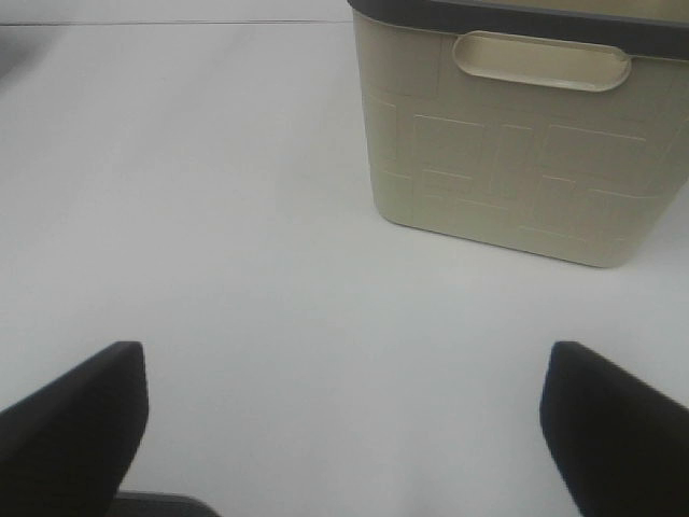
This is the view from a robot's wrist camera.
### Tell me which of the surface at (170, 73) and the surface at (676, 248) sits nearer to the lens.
The surface at (676, 248).

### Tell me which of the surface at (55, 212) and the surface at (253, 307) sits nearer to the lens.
The surface at (253, 307).

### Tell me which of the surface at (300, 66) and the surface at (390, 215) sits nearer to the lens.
The surface at (390, 215).

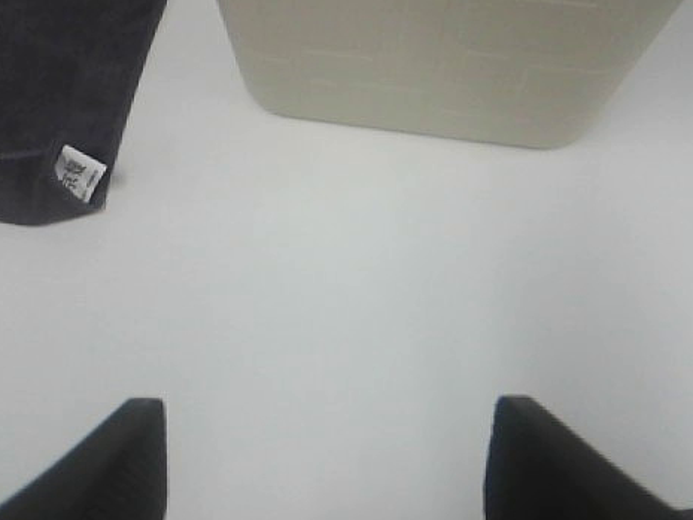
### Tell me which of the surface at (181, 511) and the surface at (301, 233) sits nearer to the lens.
The surface at (181, 511).

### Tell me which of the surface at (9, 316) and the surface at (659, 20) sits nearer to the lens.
The surface at (659, 20).

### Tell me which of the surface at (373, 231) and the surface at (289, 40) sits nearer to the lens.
The surface at (289, 40).

